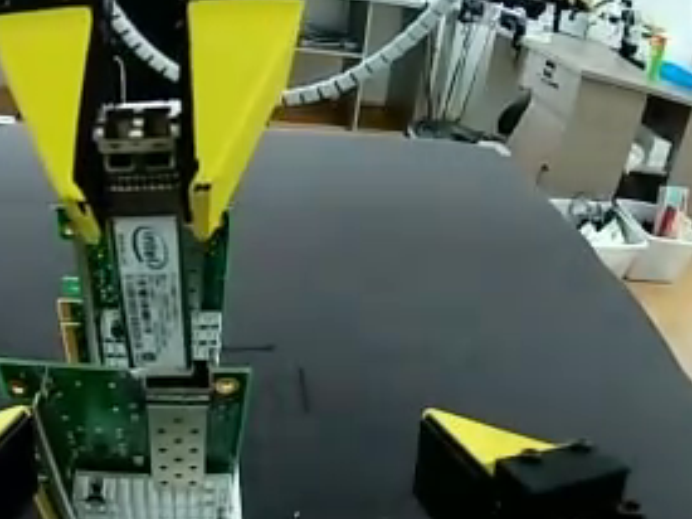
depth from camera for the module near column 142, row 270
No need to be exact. Approximately 4 inches
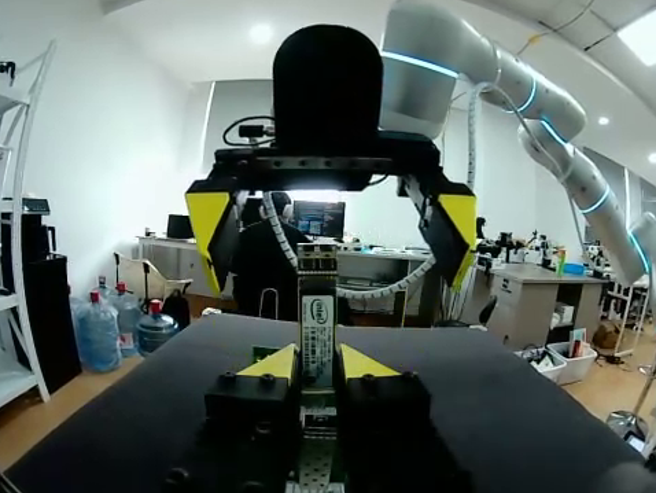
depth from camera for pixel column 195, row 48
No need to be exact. Approximately 81 inches
